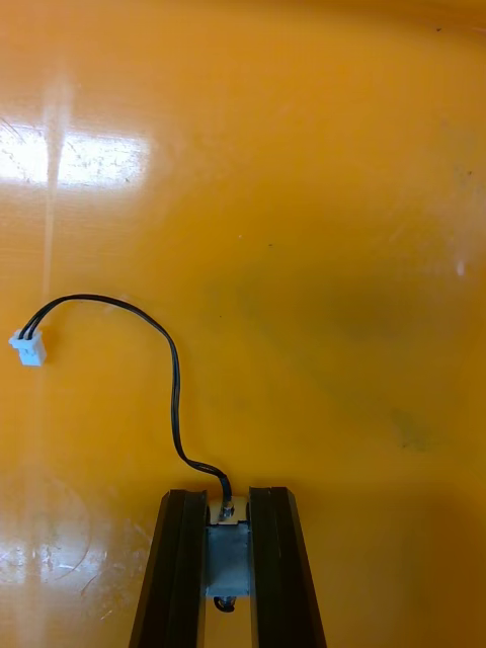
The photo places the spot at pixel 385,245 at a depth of 9.8 centimeters.
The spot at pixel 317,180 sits 9.4 centimeters from the camera.
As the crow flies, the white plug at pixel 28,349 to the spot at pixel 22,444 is 2.5 centimeters.
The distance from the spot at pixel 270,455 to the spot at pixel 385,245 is 6.0 centimeters.
